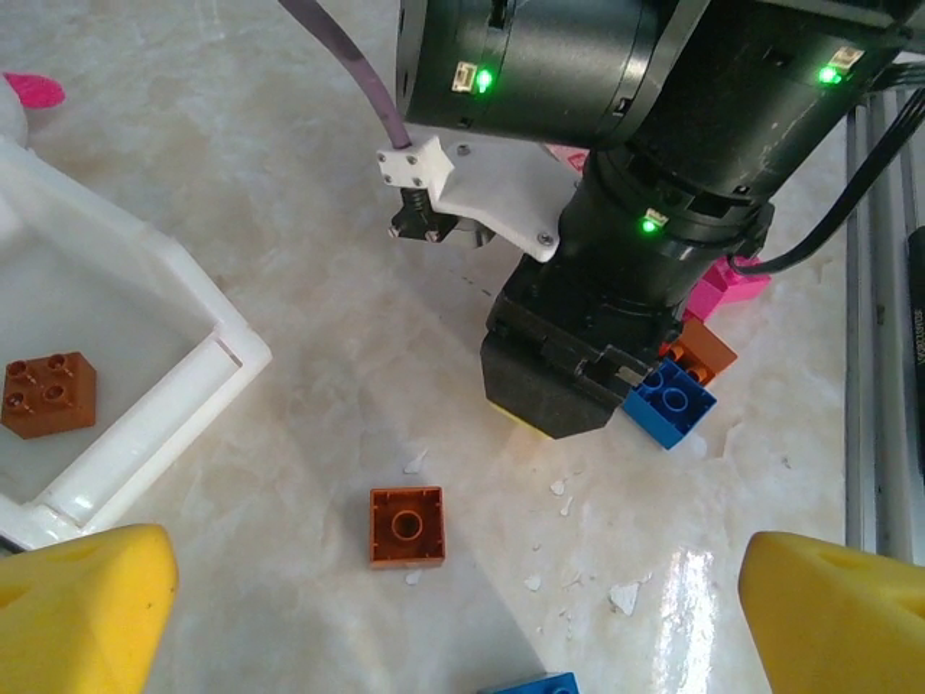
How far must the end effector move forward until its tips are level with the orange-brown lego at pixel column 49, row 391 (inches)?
5.9 in

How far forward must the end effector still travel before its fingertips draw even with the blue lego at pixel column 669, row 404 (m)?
0.188 m

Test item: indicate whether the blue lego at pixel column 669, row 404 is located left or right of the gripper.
Right

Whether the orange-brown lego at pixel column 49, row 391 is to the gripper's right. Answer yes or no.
No

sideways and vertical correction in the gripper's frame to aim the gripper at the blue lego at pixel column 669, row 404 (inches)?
4.4 in to the right, 3.3 in down

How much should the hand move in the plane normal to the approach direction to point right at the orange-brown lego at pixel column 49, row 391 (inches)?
7.3 in to the left, 2.2 in down

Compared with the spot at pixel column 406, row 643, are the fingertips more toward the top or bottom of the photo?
Top

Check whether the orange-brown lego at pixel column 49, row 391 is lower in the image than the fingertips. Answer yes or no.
No

